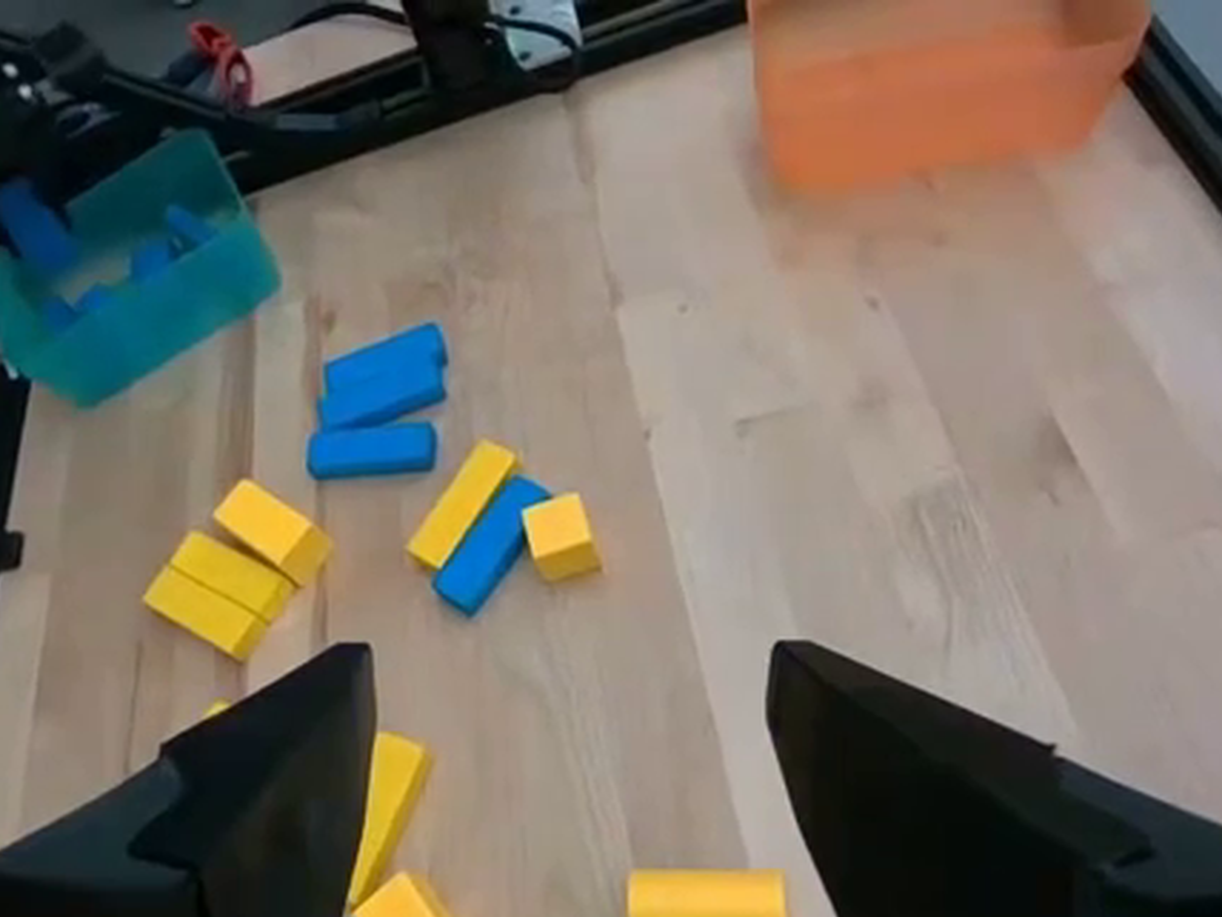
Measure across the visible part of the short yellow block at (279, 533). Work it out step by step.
True span ≈ 6.6 cm
Opposite edges: (229, 496), (320, 565)
Span in the image = √((320 - 229)² + (565 - 496)²) = 114 px
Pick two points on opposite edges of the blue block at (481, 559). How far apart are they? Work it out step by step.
True span ≈ 7.5 cm
Opposite edges: (451, 601), (536, 486)
Span in the image = √((536 - 451)² + (601 - 486)²) = 143 px
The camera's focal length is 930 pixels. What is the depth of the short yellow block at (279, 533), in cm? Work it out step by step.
Depth = focal length × true span / span in the image = 930 × 6.6 / 114 = 53.8 cm
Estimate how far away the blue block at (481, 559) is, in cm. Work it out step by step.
Depth = focal length × true span / span in the image = 930 × 7.5 / 143 = 48.8 cm
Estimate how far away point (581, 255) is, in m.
0.57
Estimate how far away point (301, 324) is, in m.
0.61
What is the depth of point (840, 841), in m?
0.09
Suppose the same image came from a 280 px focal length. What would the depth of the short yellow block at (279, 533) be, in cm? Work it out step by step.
Depth = focal length × true span / span in the image = 280 × 6.6 / 114 = 16.2 cm
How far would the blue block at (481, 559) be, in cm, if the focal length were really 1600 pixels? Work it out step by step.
Depth = focal length × true span / span in the image = 1600 × 7.5 / 143 = 83.9 cm
